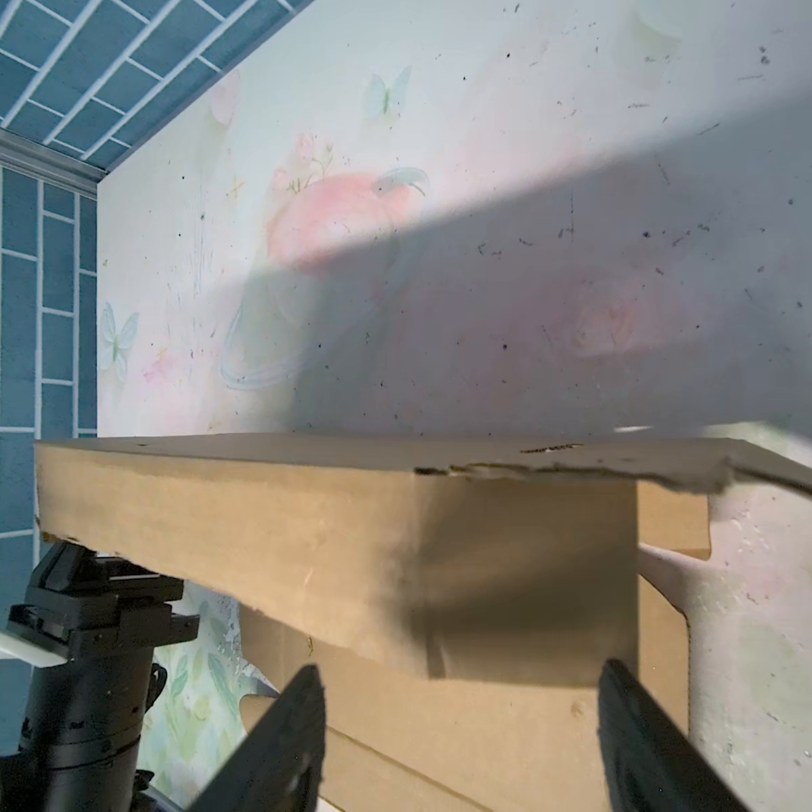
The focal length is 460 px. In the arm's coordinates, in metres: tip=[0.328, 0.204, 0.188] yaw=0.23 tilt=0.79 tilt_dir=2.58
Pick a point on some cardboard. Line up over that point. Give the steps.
Cardboard: pixel (432, 746)
Where the gripper would land: (474, 670)
Gap right in the image ≈ -0.136 m
Gap up in the image ≈ -0.136 m
Image right, in the arm's axes = (cos(yaw), sin(yaw)) = (cos(0.23), sin(0.23)) = (0.974, 0.228)
Image up, in the arm's axes = (-sin(yaw), cos(yaw)) = (-0.228, 0.974)
Move = gap right × image right + gap up × image up = -0.136 × (0.974, 0.228) + (-0.136) × (-0.228, 0.974) = (-0.101, -0.163) m
Goal = tip + move = (0.328, 0.204) + (-0.101, -0.163) = (0.227, 0.041) m
Length of the move = √((-0.101)² + (-0.163)²) = 0.192 m
Lined up before the move (within 0.02 m)? 0.192 ≥ 0.02, so no
